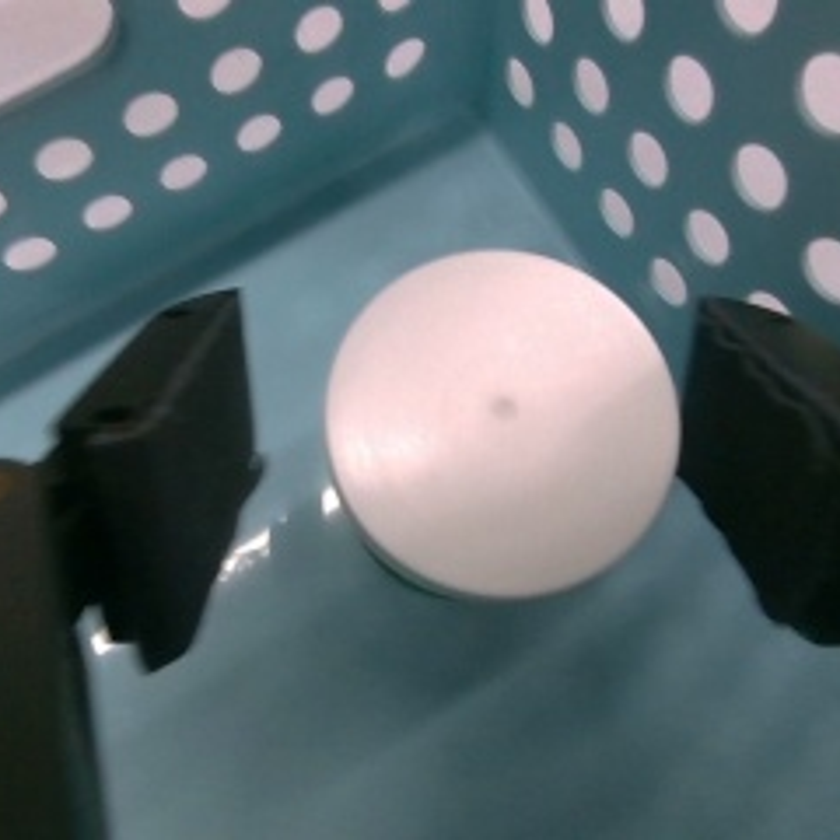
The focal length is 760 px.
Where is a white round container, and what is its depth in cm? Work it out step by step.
Pixel: (502, 421)
Edge pixels: (327, 423), (677, 423)
Span in pixels = 677 - 327 = 350 px
Physical span: about 3.9 cm
Distance from the camera = focal length * physical span / span in pixels = 760 * 3.9 / 350 = 8.5 cm
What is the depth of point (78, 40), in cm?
10.0
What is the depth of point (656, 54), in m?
0.100
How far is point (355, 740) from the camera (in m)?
0.128
